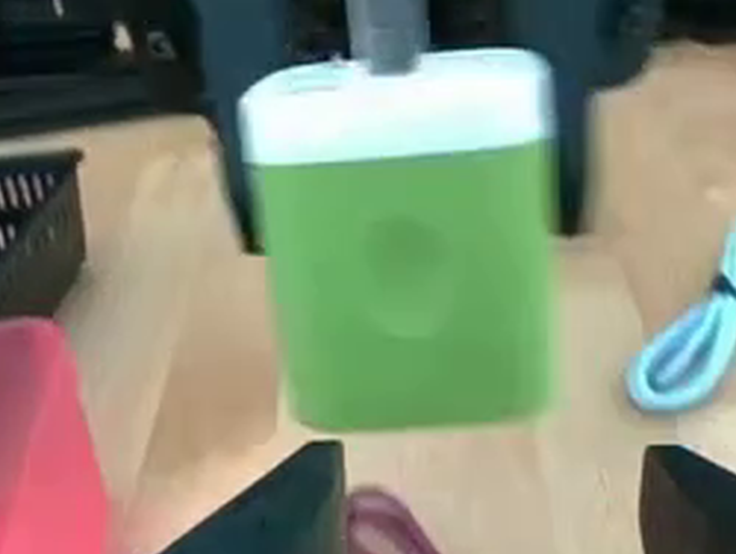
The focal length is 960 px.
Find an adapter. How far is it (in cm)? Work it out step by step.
Position in the image: (407, 228)
Endpoints: (247, 173), (553, 163)
Apparent size = √((553 - 247)² + (173 - 163)²) = 306 px
Physical size ≈ 3.3 cm
Distance = focal length × physical size / apparent size = 960 × 3.3 / 306 = 10.4 cm
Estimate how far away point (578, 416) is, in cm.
33.5
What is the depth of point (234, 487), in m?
0.331
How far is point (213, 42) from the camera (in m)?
0.138
